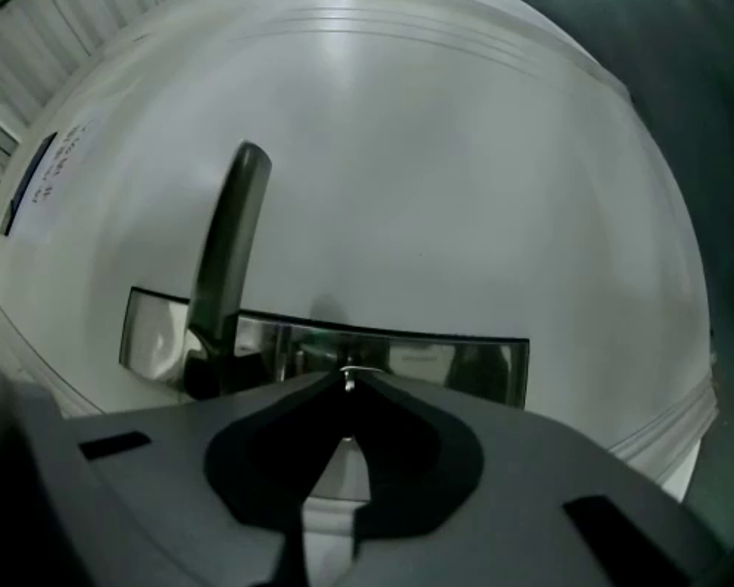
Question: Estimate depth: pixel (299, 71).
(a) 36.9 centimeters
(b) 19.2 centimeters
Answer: b

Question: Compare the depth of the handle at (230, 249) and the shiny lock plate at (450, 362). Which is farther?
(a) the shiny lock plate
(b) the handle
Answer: a

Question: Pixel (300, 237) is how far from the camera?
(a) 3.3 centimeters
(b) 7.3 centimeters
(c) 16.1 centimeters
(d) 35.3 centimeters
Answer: c

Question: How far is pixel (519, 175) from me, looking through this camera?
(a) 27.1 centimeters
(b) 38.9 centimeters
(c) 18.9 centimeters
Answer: c

